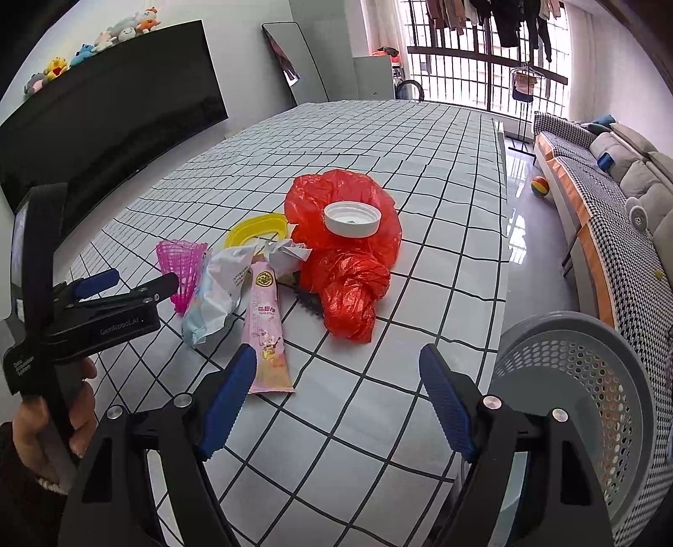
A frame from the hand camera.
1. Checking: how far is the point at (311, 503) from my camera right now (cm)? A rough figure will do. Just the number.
11
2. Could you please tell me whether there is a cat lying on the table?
No, there isn't.
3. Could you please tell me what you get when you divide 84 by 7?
It is 12.
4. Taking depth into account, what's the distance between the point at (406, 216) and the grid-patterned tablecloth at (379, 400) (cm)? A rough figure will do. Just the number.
20
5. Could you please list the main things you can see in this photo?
I can see a table with a grid-patterned cloth, red plastic bags, a pink package, a crumpled wrapper, a basket, a sofa, a television and hanging clothes.
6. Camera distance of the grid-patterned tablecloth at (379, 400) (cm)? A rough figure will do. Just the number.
15
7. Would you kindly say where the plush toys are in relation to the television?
The plush toys are sitting on top of the television.
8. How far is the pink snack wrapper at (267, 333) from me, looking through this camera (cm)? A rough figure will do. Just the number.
17
